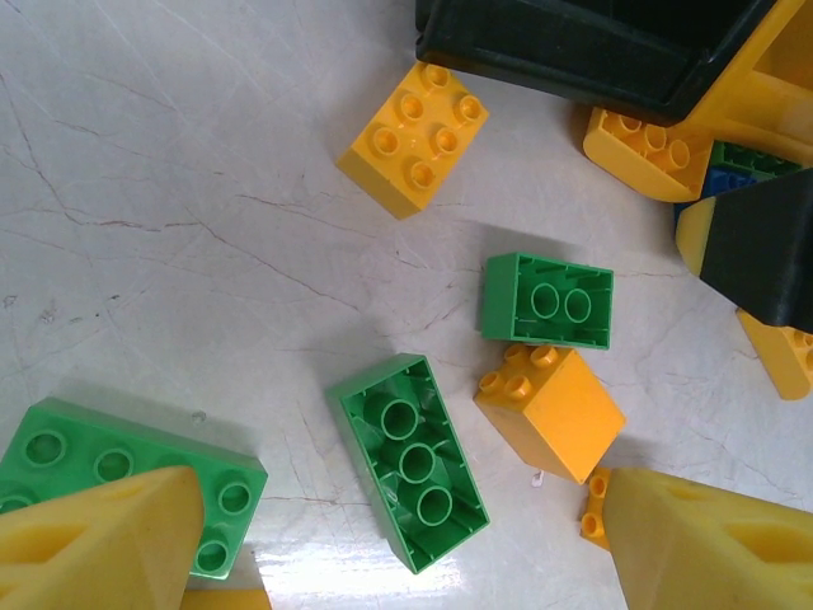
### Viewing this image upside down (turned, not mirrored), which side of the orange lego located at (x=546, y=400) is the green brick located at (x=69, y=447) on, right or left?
Right.

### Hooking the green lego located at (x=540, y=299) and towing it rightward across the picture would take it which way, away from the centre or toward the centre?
Away from the centre.

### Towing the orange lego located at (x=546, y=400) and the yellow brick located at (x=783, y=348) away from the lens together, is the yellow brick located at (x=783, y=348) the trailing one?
No.

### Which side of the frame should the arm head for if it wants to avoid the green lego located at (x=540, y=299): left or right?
Left.

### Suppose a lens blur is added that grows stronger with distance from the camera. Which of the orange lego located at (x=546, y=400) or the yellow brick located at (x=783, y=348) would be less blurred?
The orange lego.

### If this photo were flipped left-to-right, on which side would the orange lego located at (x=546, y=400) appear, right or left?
Left.

